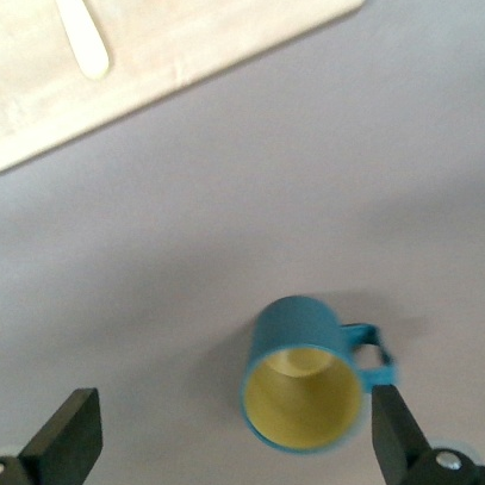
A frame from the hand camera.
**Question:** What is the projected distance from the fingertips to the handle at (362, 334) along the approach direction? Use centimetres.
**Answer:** 20.2 centimetres

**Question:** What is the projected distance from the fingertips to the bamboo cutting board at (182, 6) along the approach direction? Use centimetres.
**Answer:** 18.6 centimetres

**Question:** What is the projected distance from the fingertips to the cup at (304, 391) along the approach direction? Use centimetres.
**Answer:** 18.9 centimetres

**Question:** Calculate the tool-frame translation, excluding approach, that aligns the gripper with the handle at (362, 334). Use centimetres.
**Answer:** right 8.9 centimetres, then down 5.3 centimetres

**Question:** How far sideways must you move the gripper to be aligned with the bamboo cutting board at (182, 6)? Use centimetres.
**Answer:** left 4.8 centimetres

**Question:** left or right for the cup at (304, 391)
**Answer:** right

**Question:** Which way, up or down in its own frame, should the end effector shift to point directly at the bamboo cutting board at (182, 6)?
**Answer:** up

